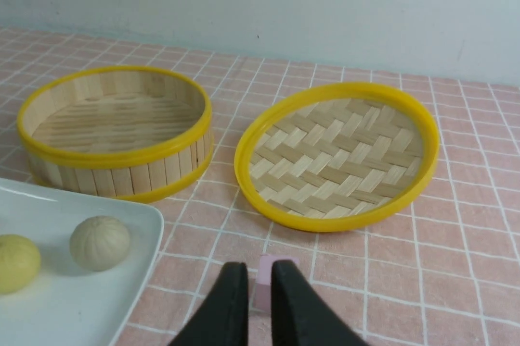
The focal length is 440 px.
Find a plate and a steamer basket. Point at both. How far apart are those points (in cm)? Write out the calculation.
Plate: pixel (70, 310), depth ≈ 36.5 cm
Steamer basket: pixel (114, 132), depth ≈ 54.9 cm
Difference in the image plane ≈ 17.0 cm
Depth difference = 54.9 − 36.5 = 18.4 cm
Distance = √(difference in the image plane² + depth difference²) = √(17.0² + 18.4²) = 25.1 cm
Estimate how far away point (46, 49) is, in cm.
84.1
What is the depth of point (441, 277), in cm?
39.9
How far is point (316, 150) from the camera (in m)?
0.526
